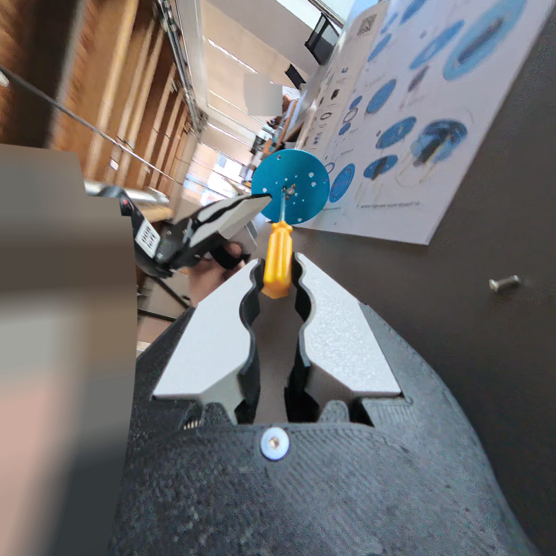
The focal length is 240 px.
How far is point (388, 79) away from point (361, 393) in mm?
275

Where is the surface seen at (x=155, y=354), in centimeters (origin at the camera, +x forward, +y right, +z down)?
(7.4, -3.8, 2.4)

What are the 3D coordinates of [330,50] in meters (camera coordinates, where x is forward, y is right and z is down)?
(2.578, 0.563, -2.465)

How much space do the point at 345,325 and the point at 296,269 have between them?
46mm

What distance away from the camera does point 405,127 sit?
171mm

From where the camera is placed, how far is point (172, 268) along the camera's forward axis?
0.901 ft

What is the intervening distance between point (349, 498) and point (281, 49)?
19.762ft

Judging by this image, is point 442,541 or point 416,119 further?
point 416,119

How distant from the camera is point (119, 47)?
10.724ft

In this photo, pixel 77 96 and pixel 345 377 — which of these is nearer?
pixel 345 377

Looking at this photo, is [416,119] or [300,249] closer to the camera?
[416,119]

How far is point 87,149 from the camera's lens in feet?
11.339

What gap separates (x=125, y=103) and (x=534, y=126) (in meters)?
5.478

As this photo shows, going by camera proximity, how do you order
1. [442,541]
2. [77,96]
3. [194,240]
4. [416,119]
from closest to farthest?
[442,541] → [416,119] → [194,240] → [77,96]

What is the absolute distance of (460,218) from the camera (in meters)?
0.110

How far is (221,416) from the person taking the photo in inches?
2.29

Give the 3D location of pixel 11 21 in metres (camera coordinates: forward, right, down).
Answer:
(2.149, -2.412, -2.317)

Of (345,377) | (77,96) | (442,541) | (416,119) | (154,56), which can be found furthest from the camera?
(154,56)

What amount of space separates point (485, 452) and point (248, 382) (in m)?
0.079

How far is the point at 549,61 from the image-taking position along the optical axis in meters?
0.099

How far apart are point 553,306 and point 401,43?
26.9cm

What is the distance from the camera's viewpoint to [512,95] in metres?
0.108

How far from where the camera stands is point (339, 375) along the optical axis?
6.8 centimetres
